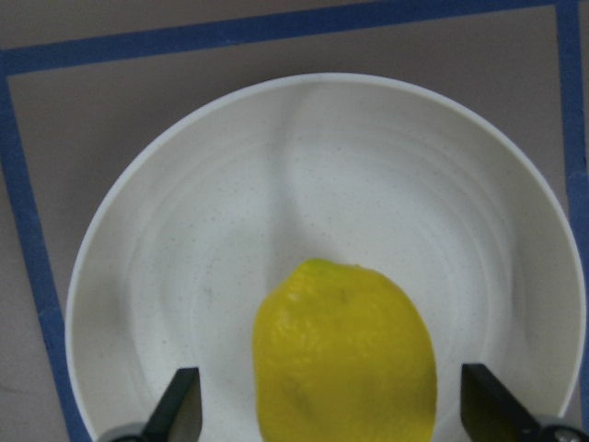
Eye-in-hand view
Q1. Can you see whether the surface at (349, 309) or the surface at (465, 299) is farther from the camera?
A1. the surface at (465, 299)

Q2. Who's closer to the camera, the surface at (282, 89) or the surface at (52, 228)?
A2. the surface at (282, 89)

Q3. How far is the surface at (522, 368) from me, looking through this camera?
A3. roughly 18.2 centimetres

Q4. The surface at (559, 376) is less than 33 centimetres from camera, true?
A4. yes

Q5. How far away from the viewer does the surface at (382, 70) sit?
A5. roughly 17.3 centimetres

